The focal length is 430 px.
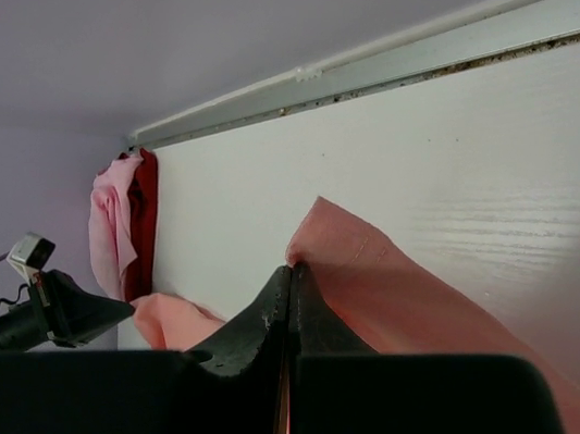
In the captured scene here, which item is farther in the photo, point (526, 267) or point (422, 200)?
point (422, 200)

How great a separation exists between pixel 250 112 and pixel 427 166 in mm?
228

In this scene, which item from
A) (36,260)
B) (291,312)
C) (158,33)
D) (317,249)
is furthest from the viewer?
(36,260)

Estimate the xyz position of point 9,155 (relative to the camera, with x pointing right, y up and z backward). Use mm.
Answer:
(-495, 110, -776)

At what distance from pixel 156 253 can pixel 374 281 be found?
55.4 centimetres

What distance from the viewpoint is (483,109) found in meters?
0.213

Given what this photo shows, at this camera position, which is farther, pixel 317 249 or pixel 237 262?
pixel 237 262

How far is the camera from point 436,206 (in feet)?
0.773

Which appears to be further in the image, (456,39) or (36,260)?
(36,260)

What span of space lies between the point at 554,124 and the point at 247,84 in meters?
0.293

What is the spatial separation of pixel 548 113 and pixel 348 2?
4.48 inches

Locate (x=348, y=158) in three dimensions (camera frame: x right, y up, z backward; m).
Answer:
(0.041, 0.041, -0.297)

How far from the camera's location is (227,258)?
452mm

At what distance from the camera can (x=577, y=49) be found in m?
0.177

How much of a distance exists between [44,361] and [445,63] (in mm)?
247

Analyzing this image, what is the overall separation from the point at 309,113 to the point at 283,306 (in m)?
0.254

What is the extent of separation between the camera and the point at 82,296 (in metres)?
0.574

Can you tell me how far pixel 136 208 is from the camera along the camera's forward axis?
0.643 m

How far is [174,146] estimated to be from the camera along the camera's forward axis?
58.7 centimetres

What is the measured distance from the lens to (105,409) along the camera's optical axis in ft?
0.105

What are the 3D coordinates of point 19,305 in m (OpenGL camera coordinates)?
(-0.346, -0.113, -0.561)

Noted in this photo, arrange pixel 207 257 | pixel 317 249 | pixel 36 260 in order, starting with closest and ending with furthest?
1. pixel 317 249
2. pixel 207 257
3. pixel 36 260

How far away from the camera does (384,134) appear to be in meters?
0.270
